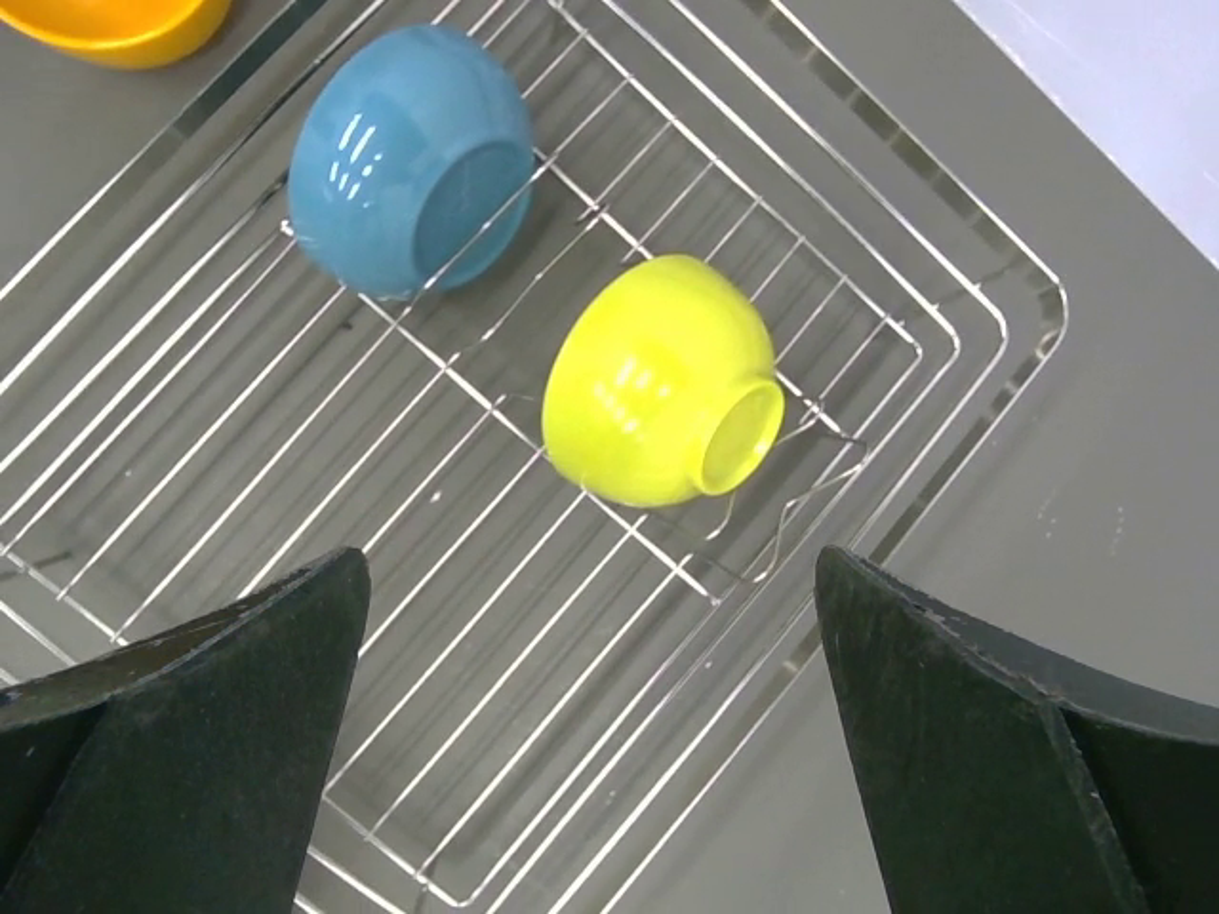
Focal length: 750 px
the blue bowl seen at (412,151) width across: 11.0 cm
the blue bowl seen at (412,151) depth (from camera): 27.6 cm
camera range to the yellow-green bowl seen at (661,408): 28.6 cm
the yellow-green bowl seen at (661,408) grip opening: 9.8 cm
